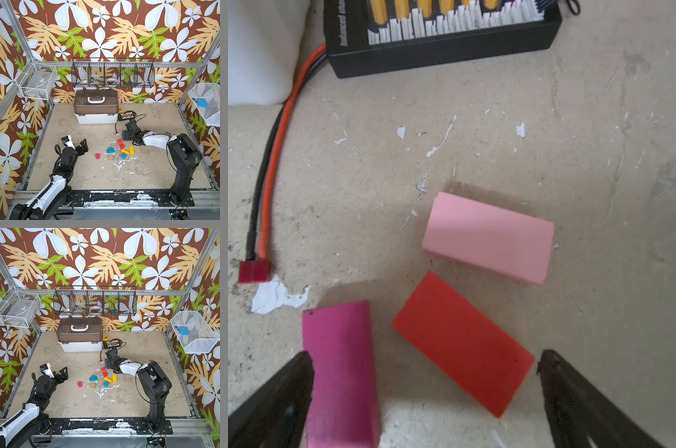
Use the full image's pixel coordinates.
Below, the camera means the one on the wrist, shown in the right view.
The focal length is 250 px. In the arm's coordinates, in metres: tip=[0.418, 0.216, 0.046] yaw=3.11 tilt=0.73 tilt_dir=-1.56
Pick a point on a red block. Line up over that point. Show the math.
Red block: pixel (464, 344)
Spot straight below the gripper: (424, 355)
Gap right in the picture ~ 0.018 m
Gap up in the picture ~ 0.005 m
Picture right, in the arm's axes = (cos(yaw), sin(yaw)) = (cos(3.11), sin(3.11)) = (-1.000, 0.032)
Picture up, in the arm's axes = (-sin(yaw), cos(yaw)) = (-0.032, -1.000)
Move = gap right * picture right + gap up * picture up = 0.018 * (-1.000, 0.032) + 0.005 * (-0.032, -1.000) = (-0.018, -0.004) m
Target = tip + move = (0.418, 0.216) + (-0.018, -0.004) = (0.400, 0.212) m
Distance to move = sqrt((-0.018)**2 + (-0.004)**2) = 0.018 m
Lined up to begin with (within 0.02 m)? 0.018 < 0.02, so yes
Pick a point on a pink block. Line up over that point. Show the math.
Pink block: pixel (488, 236)
Spot straight below the gripper: (424, 355)
Gap right in the picture ~ 0.032 m
Gap up in the picture ~ 0.050 m
Picture right, in the arm's axes = (cos(yaw), sin(yaw)) = (cos(3.11), sin(3.11)) = (-1.000, 0.032)
Picture up, in the arm's axes = (-sin(yaw), cos(yaw)) = (-0.032, -1.000)
Move = gap right * picture right + gap up * picture up = 0.032 * (-1.000, 0.032) + 0.050 * (-0.032, -1.000) = (-0.034, -0.049) m
Target = tip + move = (0.418, 0.216) + (-0.034, -0.049) = (0.384, 0.167) m
Distance to move = sqrt((-0.034)**2 + (-0.049)**2) = 0.060 m
Lined up to begin with (within 0.02 m)? 0.060 >= 0.02, so no
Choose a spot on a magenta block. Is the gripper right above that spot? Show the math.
Magenta block: pixel (341, 372)
Spot straight below the gripper: (424, 355)
Gap right in the picture ~ -0.037 m
Gap up in the picture ~ -0.006 m
Picture right, in the arm's axes = (cos(yaw), sin(yaw)) = (cos(3.11), sin(3.11)) = (-1.000, 0.032)
Picture up, in the arm's axes = (-sin(yaw), cos(yaw)) = (-0.032, -1.000)
Move = gap right * picture right + gap up * picture up = -0.037 * (-1.000, 0.032) + (-0.006) * (-0.032, -1.000) = (0.037, 0.005) m
Target = tip + move = (0.418, 0.216) + (0.037, 0.005) = (0.455, 0.221) m
Distance to move = sqrt(0.037**2 + 0.005**2) = 0.037 m
Lined up (within 0.02 m)? 0.037 >= 0.02, so no
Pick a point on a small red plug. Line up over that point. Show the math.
Small red plug: pixel (255, 271)
Spot straight below the gripper: (424, 355)
Gap right in the picture ~ -0.086 m
Gap up in the picture ~ 0.036 m
Picture right, in the arm's axes = (cos(yaw), sin(yaw)) = (cos(3.11), sin(3.11)) = (-1.000, 0.032)
Picture up, in the arm's axes = (-sin(yaw), cos(yaw)) = (-0.032, -1.000)
Move = gap right * picture right + gap up * picture up = -0.086 * (-1.000, 0.032) + 0.036 * (-0.032, -1.000) = (0.085, -0.039) m
Target = tip + move = (0.418, 0.216) + (0.085, -0.039) = (0.503, 0.177) m
Distance to move = sqrt(0.085**2 + (-0.039)**2) = 0.094 m
Lined up to begin with (within 0.02 m)? 0.094 >= 0.02, so no
